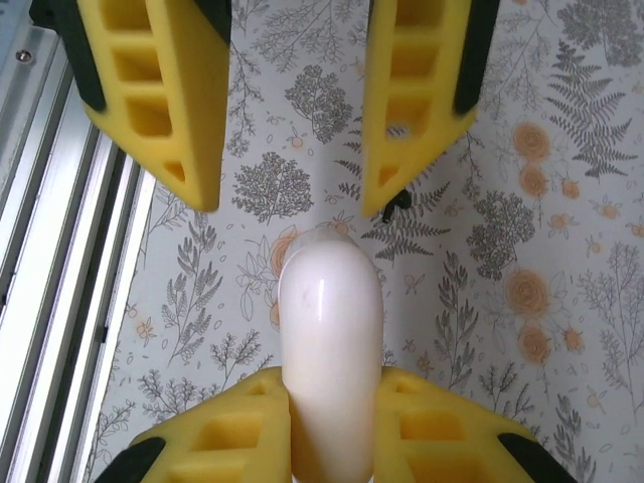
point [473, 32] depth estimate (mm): 84
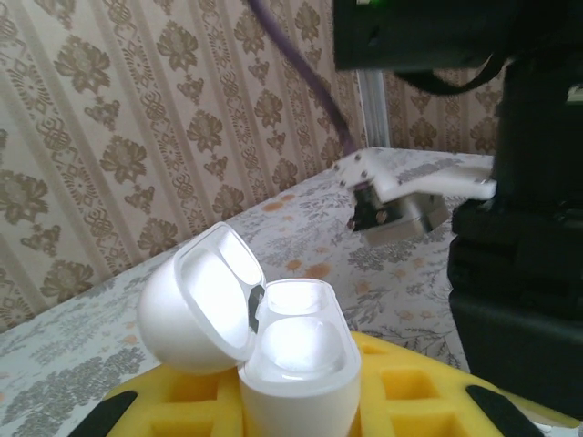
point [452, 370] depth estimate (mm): 66
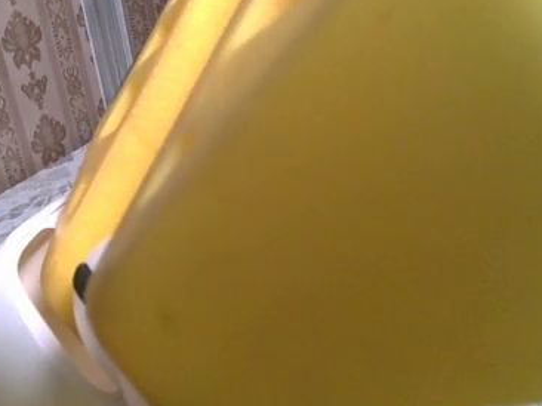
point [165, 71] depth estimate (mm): 65
